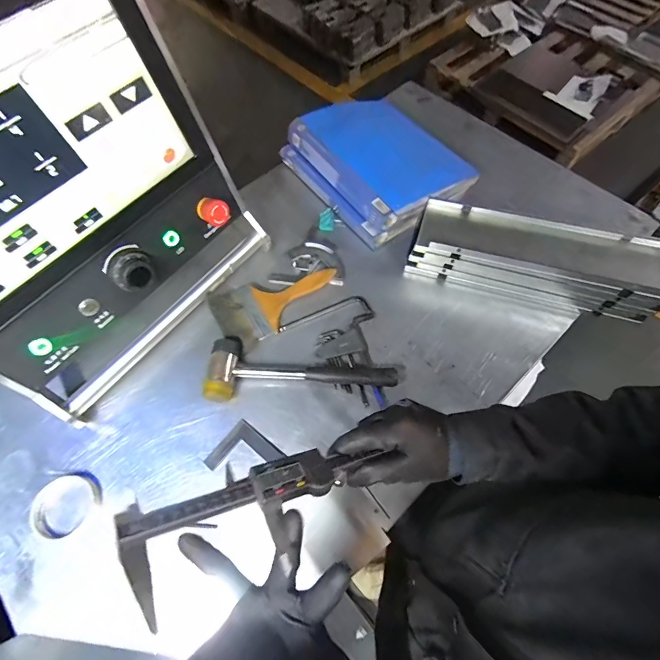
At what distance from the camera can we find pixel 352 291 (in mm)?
672

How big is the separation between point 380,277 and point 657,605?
1.839ft

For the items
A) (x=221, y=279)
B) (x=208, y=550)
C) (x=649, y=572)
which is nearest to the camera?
(x=649, y=572)

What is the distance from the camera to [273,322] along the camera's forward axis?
63.2 centimetres

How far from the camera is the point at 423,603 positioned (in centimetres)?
38.3

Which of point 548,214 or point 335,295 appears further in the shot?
point 548,214

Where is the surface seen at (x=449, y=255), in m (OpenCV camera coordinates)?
(0.202, -0.125, 0.618)

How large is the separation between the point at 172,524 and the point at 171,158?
1.509ft

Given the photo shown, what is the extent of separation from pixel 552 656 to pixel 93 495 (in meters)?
0.570

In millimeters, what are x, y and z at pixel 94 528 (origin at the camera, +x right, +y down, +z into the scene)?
(-322, 272, 502)

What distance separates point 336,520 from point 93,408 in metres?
0.423

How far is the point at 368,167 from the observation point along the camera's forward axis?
2.693ft

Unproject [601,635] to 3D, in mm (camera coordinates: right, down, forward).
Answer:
(159, 179, 215)

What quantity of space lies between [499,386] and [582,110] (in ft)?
7.584

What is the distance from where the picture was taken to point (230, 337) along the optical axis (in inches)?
23.92

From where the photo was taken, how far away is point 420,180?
0.797m

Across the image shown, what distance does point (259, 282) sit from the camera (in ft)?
2.253

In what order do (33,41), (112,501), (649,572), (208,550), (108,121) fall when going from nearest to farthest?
(649,572), (208,550), (33,41), (108,121), (112,501)

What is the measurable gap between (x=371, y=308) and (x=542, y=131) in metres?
2.171

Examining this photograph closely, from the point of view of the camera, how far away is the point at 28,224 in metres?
0.419

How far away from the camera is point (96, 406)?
1.954 ft

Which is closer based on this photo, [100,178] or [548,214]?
[100,178]

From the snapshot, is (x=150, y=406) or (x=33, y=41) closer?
(x=33, y=41)
